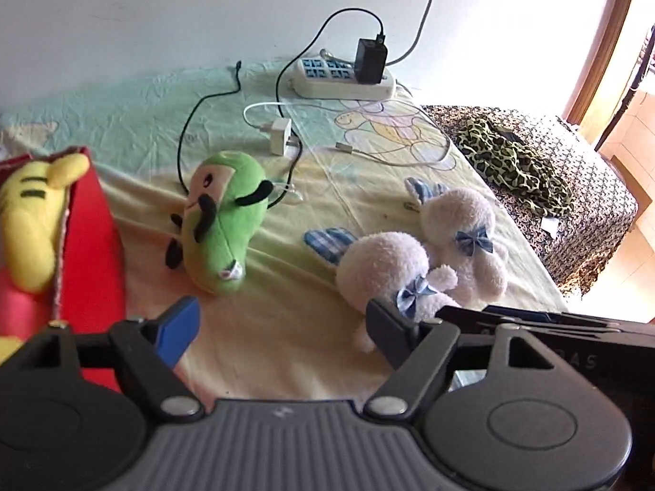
<question>Suppose the yellow tiger near <27, 233> and the power strip near <346, 83> swapped spots. In the image, which side of the yellow tiger near <27, 233> would the power strip near <346, 83> then be on: left or right?</question>
<answer>Left</answer>
<question>If a scanner moves across this frame right to left, which of the green plush near <222, 229> or the yellow tiger near <27, 233> gets scanned earlier?</question>
<answer>The green plush</answer>
<question>Does the part of the red box near <94, 252> lie within pixel columns 0 to width / 2?</question>
<answer>Yes</answer>
<question>One statement says the leopard-print cloth near <508, 152> is right of the image centre; another says it is left. Which should be accepted, the first or the second?</question>
<answer>The first</answer>
